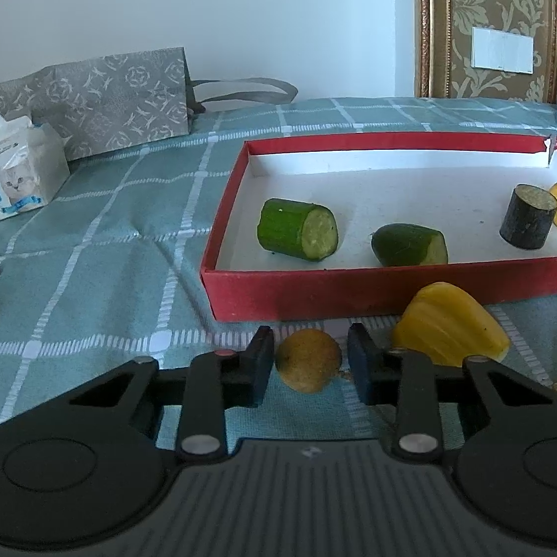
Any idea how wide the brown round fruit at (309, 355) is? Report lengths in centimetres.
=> It measures about 2.4 cm.
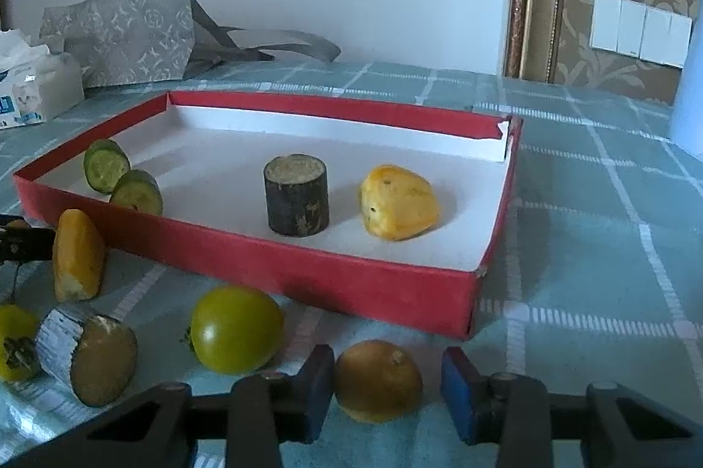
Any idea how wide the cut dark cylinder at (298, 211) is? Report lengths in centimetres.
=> It measures about 3.4 cm.
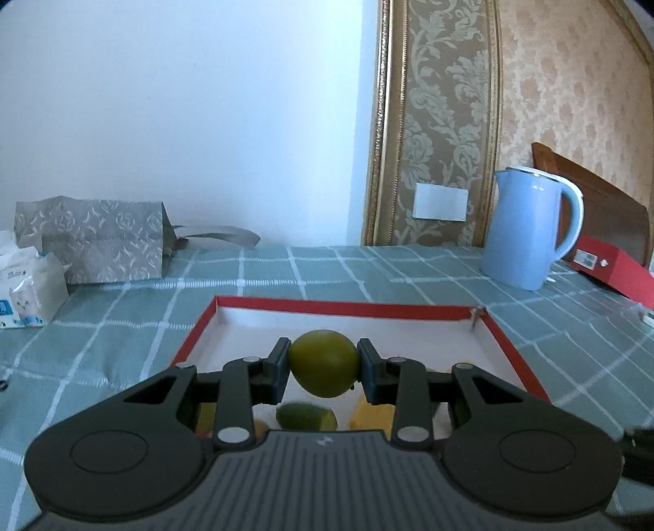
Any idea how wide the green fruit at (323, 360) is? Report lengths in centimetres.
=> It measures about 3.0 cm.
